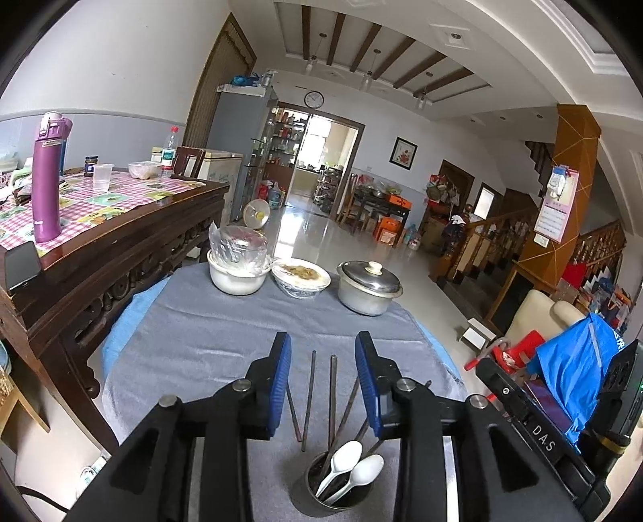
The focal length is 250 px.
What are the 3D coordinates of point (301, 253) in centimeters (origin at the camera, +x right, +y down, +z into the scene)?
(-22.6, -25.4, 280.1)

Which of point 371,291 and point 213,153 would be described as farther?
point 213,153

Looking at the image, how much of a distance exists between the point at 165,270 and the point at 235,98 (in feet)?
9.217

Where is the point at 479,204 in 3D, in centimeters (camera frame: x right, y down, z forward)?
(385.0, -172.9, 493.9)

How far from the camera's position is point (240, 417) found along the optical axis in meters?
0.066

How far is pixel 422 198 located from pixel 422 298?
3.082 meters

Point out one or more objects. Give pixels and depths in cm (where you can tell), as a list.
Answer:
- dark wooden table (121, 249): 38.1 cm
- metal utensil cup (328, 496)
- purple bottle (47, 177)
- grey cloth (225, 321): 53.5 cm
- lidded metal pot (368, 287): 70.5 cm
- wrapped pot (237, 263): 59.2 cm

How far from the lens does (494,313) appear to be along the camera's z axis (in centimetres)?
207.3

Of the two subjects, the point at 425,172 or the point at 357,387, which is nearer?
the point at 357,387

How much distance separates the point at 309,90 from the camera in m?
3.778

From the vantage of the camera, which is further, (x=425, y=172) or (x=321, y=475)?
(x=425, y=172)

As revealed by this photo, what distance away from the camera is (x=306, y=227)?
12.475 feet

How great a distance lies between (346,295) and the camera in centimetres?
74.9

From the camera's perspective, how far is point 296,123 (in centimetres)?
414.3

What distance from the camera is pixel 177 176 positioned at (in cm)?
92.3

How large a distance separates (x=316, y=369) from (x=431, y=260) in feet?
14.613

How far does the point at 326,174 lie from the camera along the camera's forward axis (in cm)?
482.6

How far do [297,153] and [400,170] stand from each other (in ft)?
6.937
